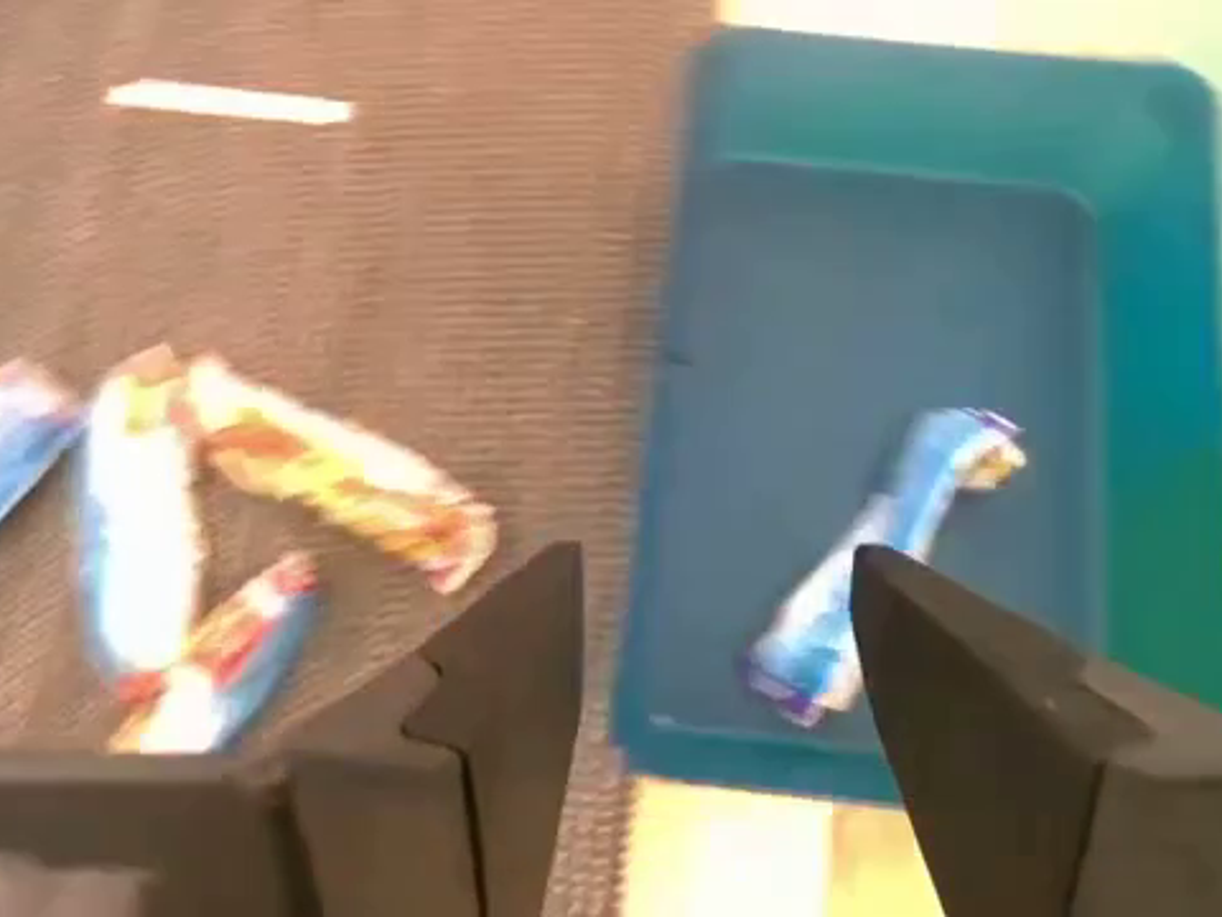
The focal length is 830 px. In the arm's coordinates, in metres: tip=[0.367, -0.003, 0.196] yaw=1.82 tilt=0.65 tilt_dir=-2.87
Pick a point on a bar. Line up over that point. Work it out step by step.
Bar: pixel (920, 487)
Going straight down, the gripper lands at: (663, 664)
Offset right in the image ≈ 0.088 m
Offset up in the image ≈ 0.057 m
Image right, in the arm's axes = (cos(yaw), sin(yaw)) = (cos(1.82), sin(1.82)) = (-0.247, 0.969)
Image up, in the arm's axes = (-sin(yaw), cos(yaw)) = (-0.969, -0.247)
Move = offset right × image right + offset up × image up = 0.088 × (-0.247, 0.969) + 0.057 × (-0.969, -0.247) = (-0.077, 0.071) m
New position = tip + move = (0.367, -0.003) + (-0.077, 0.071) = (0.290, 0.068) m
Length of the move = √((-0.077)² + 0.071²) = 0.105 m
Already lined up (within 0.02 m)? 0.105 ≥ 0.02, so no
